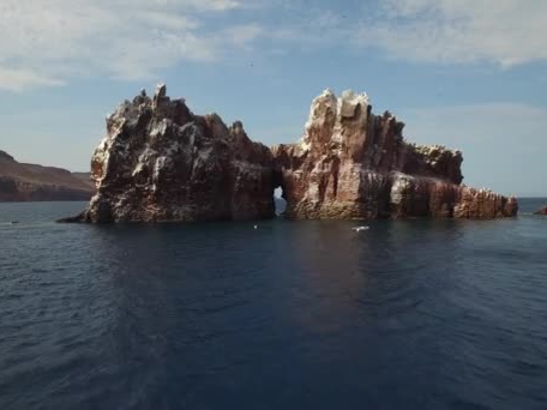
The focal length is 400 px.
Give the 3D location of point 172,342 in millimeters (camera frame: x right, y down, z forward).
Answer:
(-4385, 5924, 17010)

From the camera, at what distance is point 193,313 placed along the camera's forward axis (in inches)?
819

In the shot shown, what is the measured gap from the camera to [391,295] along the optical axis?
80.0 feet

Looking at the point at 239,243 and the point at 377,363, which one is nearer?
the point at 377,363

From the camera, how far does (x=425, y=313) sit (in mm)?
21059

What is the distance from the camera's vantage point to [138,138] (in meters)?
70.4

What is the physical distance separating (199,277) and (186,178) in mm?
45378

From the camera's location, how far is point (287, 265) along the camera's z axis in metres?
33.6

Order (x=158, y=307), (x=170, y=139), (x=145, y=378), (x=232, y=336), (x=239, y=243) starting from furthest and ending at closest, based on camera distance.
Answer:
(x=170, y=139) → (x=239, y=243) → (x=158, y=307) → (x=232, y=336) → (x=145, y=378)

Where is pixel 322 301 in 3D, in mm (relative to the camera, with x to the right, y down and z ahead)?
(2790, 5577, 23025)

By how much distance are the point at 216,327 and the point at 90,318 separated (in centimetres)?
668

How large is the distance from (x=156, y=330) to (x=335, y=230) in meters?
43.5

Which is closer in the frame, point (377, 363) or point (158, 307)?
point (377, 363)

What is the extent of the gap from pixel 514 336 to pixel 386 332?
5468 millimetres

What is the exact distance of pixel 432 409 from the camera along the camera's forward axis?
39.4 ft

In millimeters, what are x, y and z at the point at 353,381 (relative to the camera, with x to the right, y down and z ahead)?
(2713, 6041, 13637)

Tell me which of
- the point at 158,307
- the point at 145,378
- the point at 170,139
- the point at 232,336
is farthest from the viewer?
the point at 170,139

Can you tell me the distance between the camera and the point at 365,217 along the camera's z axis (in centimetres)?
7696

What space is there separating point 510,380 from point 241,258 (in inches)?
1010

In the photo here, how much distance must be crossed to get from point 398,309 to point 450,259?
56.1 feet

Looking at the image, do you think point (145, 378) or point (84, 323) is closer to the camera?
point (145, 378)

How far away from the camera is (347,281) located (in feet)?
91.8

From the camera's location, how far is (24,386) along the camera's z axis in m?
12.9
